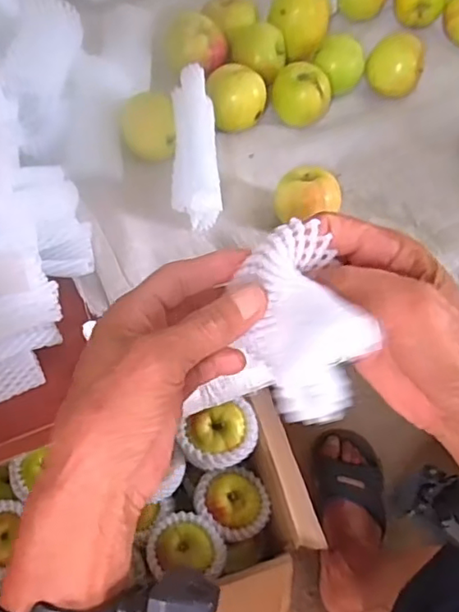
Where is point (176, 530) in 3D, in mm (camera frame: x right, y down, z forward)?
(-57, 239, 599)

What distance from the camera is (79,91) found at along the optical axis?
58.2 cm

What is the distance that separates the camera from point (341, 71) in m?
0.652

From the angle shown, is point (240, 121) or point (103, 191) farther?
point (240, 121)

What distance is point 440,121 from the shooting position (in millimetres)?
657

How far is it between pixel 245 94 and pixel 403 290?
0.395 meters

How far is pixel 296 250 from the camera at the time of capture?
309 millimetres

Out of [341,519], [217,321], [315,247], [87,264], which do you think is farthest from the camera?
[341,519]

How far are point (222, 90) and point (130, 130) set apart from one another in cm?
10.5

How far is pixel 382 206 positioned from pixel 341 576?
0.472 metres

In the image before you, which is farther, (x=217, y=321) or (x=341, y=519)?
(x=341, y=519)

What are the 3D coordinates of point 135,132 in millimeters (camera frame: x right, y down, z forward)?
(-94, -169, 583)

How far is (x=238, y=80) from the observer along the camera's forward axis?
23.97 inches

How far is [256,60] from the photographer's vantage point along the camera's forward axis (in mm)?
646

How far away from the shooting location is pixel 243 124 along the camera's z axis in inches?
24.53

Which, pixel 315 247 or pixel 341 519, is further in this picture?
pixel 341 519

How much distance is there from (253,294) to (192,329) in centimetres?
4.0

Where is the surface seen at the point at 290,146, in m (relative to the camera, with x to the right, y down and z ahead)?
(0.063, -0.167, 0.638)

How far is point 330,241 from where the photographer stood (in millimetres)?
322

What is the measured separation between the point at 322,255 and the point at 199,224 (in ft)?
0.847

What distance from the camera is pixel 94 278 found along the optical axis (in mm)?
519

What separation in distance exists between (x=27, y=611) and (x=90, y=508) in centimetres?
5.5

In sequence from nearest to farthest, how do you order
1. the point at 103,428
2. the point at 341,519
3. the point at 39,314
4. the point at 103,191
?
the point at 103,428, the point at 39,314, the point at 103,191, the point at 341,519
